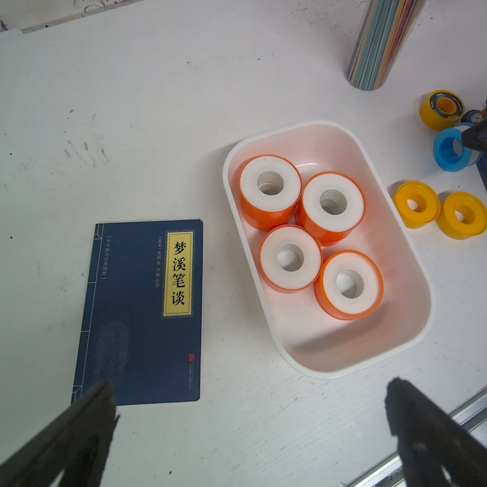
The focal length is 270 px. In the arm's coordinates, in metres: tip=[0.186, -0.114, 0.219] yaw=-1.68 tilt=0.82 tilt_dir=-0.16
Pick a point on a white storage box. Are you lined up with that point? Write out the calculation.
White storage box: pixel (337, 371)
Where the gripper would land, going straight down: (249, 363)
Error right in the picture ≈ 0.074 m
Error up in the picture ≈ -0.004 m
Picture right, in the arm's axes = (cos(yaw), sin(yaw)) = (cos(-1.68), sin(-1.68)) = (-0.109, -0.994)
Picture up, in the arm's axes = (-sin(yaw), cos(yaw)) = (0.994, -0.109)
Move = error right × picture right + error up × picture up = 0.074 × (-0.109, -0.994) + (-0.004) × (0.994, -0.109) = (-0.012, -0.073) m
New position = tip + move = (0.186, -0.114) + (-0.012, -0.073) = (0.174, -0.187) m
Distance to move = √((-0.012)² + (-0.073)²) = 0.074 m
Lined up (within 0.02 m)? 0.074 ≥ 0.02, so no
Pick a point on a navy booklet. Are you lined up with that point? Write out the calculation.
Navy booklet: pixel (138, 315)
Where the gripper would land, going straight down: (249, 363)
Error right in the picture ≈ -0.120 m
Error up in the picture ≈ 0.046 m
Picture right, in the arm's axes = (cos(yaw), sin(yaw)) = (cos(-1.68), sin(-1.68)) = (-0.109, -0.994)
Picture up, in the arm's axes = (-sin(yaw), cos(yaw)) = (0.994, -0.109)
Move = error right × picture right + error up × picture up = -0.120 × (-0.109, -0.994) + 0.046 × (0.994, -0.109) = (0.059, 0.114) m
New position = tip + move = (0.186, -0.114) + (0.059, 0.114) = (0.245, 0.000) m
Distance to move = √(0.059² + 0.114²) = 0.128 m
Lined up (within 0.02 m)? 0.128 ≥ 0.02, so no
